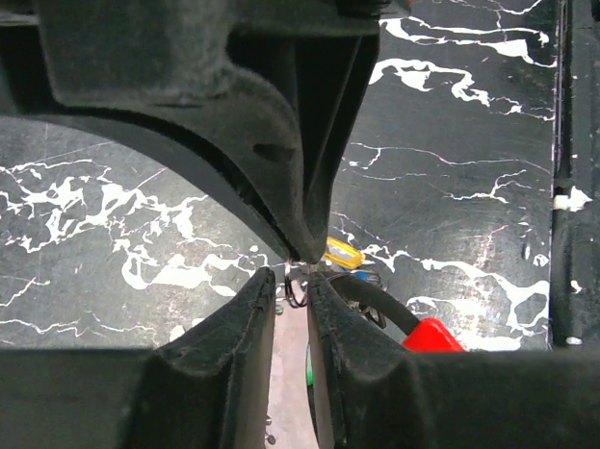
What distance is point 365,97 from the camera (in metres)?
0.252

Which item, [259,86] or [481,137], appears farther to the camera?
[481,137]

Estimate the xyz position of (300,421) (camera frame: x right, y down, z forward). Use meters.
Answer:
(0.000, 0.087, 0.183)

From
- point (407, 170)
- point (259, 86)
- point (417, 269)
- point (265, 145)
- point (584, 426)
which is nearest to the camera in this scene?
point (584, 426)

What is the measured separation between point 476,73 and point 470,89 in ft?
0.043

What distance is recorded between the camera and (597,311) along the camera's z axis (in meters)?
0.190

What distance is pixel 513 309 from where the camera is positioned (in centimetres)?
19.3

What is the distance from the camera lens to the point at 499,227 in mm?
210

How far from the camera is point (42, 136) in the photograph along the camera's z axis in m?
0.276

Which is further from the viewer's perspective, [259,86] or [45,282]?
[45,282]

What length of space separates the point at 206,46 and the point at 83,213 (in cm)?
23.9

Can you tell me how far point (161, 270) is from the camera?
225 mm

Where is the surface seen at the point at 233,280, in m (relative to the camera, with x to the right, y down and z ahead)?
(-0.035, 0.029, 0.217)

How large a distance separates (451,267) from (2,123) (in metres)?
0.308

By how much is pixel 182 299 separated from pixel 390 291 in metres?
0.107

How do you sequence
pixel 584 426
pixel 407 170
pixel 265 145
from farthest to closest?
1. pixel 407 170
2. pixel 265 145
3. pixel 584 426

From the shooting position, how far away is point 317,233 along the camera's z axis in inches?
5.47

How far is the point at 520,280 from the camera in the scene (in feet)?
0.649

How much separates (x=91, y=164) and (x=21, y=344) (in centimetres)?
11.2

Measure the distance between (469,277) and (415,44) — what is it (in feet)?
0.502

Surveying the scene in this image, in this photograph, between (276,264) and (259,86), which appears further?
(276,264)

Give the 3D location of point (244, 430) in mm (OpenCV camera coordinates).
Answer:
(-9, 32, 64)

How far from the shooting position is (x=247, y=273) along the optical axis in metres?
0.218
